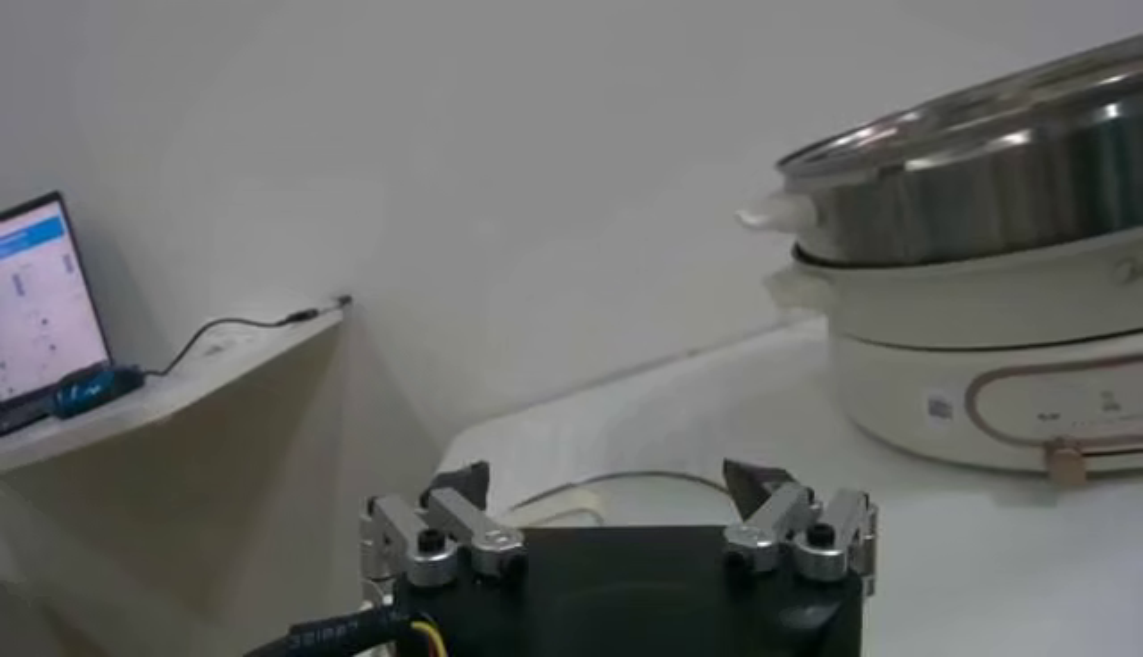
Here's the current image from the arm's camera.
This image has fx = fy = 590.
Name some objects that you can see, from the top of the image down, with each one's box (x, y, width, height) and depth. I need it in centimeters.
- stainless steel steamer pot: [741, 36, 402, 232], 28.5 cm
- white electric cooker: [739, 37, 404, 447], 31.8 cm
- laptop: [0, 193, 111, 243], 76.6 cm

